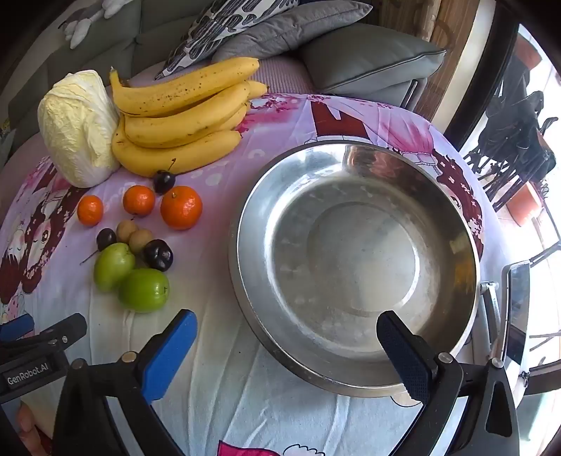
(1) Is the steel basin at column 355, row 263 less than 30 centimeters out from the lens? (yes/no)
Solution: Yes.
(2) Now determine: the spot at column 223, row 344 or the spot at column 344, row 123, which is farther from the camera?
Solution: spot at column 344, row 123
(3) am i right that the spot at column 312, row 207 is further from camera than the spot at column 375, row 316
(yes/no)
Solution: Yes.
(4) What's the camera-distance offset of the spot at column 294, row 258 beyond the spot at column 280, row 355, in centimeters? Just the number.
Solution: 7.3
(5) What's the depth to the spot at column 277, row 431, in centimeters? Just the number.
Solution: 11.4
